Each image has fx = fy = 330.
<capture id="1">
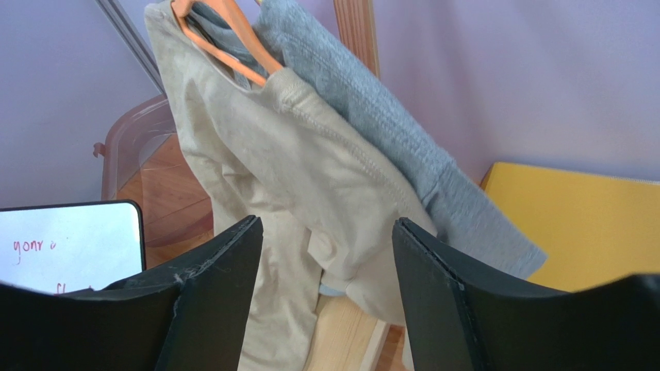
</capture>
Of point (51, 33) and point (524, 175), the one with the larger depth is point (51, 33).
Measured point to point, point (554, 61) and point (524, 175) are 197 mm apart.
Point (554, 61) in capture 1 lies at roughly 410 mm from the camera.
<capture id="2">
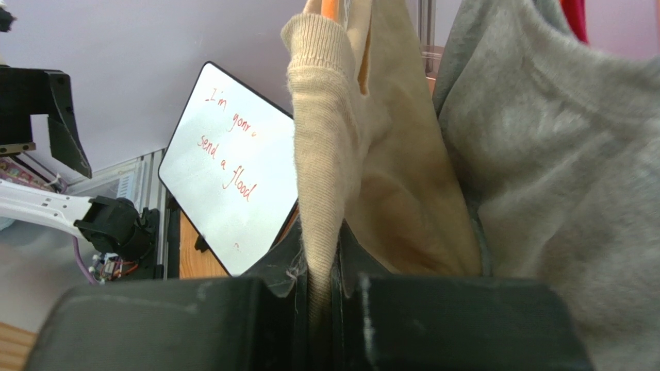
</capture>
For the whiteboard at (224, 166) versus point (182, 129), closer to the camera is the whiteboard at (224, 166).
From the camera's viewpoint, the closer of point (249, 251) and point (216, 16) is point (249, 251).
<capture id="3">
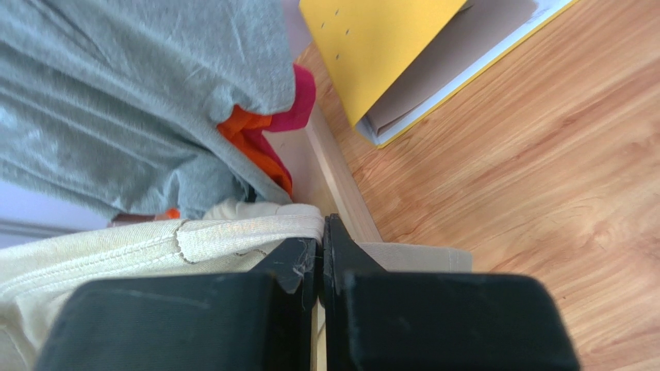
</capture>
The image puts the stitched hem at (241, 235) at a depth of 133 mm.
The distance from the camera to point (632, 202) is 286 mm.
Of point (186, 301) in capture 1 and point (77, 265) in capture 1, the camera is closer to point (186, 301) in capture 1.
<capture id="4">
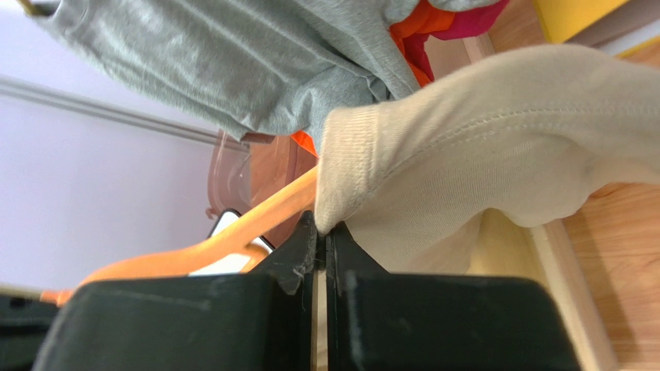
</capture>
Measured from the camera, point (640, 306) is 289 mm away.
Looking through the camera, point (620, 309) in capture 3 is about 274 mm away.
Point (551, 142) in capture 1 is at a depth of 496 mm.
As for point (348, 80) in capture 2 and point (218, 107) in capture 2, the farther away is point (218, 107) in capture 2.
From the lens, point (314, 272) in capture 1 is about 515 mm away.
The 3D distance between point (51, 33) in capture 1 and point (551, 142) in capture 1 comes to 948 mm.
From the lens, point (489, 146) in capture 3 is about 381 mm away.
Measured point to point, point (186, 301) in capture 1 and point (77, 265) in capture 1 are 600 mm apart.
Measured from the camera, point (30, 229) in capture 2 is 810 mm away.
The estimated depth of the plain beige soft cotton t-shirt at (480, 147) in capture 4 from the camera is 123 mm.
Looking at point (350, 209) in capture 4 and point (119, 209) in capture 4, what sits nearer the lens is point (350, 209) in capture 4.
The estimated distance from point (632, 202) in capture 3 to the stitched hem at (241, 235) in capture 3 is 338 mm.
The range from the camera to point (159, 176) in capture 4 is 879 mm.
